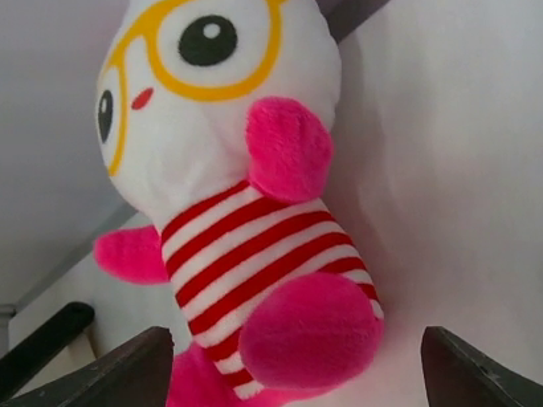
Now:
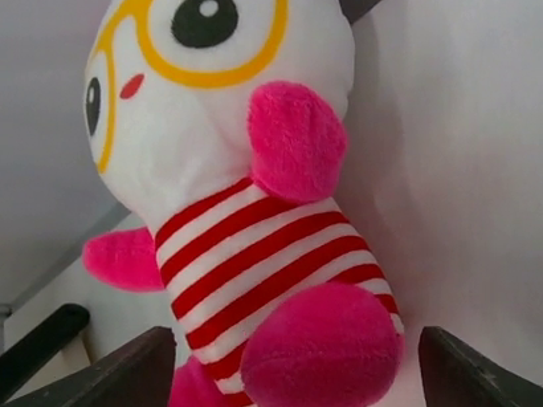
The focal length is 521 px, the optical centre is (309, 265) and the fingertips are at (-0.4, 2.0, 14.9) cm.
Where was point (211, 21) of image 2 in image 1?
[213, 42]
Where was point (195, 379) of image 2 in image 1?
[196, 362]
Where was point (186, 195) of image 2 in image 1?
[190, 196]
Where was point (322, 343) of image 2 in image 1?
[310, 322]
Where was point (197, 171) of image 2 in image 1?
[201, 174]
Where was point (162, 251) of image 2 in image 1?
[167, 246]
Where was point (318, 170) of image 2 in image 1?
[307, 174]
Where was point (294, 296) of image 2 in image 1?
[286, 283]
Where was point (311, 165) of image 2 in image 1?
[301, 169]
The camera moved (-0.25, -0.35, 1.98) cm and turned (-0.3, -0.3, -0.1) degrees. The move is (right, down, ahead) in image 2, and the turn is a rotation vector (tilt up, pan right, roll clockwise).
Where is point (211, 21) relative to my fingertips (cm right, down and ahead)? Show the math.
Same point in image 1: (213, 42)
Lens distortion: small
Without the rotation = (213, 42) rotated by (0.3, 0.3, 0.1) degrees = (216, 39)
Shift in y = 39 - 21 = 18 px
Pixels from centre = 39 - 265 = -226 px
Depth = (focal length * move down - pixels from centre * move ahead) / shift = (521 * (-0.35) - (-226) * 1.98) / 18 = (-182.35 - (-447.48)) / 18 = 265.13 / 18 = 14.7 cm
Right of the camera = (x - centre x) * depth / focal length = (211 - 309) * 14.7 / 521 = -2.8 cm
Down from the camera = (y - centre y) * depth / focal length = (21 - 265) * 14.7 / 521 = -6.9 cm
From the fingertips = (right, down, depth) - fingertips = (-2.8, -6.9, 14.7) - (-0.4, 2.0, 14.9) = (-2.4, -8.9, -0.2) cm
Would the fingertips close on that exact spot? no
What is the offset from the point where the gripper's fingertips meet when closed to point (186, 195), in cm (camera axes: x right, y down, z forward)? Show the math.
Same point in image 1: (190, 196)
Lens distortion: small
Without the rotation = (190, 196) rotated by (0.3, 0.3, 0.1) degrees = (193, 193)
Shift in x = 193 - 186 = 7 px, too small to triangulate
Depth ≈ 15.4 cm
Right of the camera = (x - centre x) * depth / focal length = (186 - 309) * 15.4 / 521 = -3.6 cm
Down from the camera = (y - centre y) * depth / focal length = (195 - 265) * 15.4 / 521 = -2.1 cm
From the fingertips = (right, down, depth) - fingertips = (-3.6, -2.1, 15.4) - (-0.4, 2.0, 14.9) = (-3.2, -4.1, 0.5) cm
Would the fingertips close on that exact spot? no
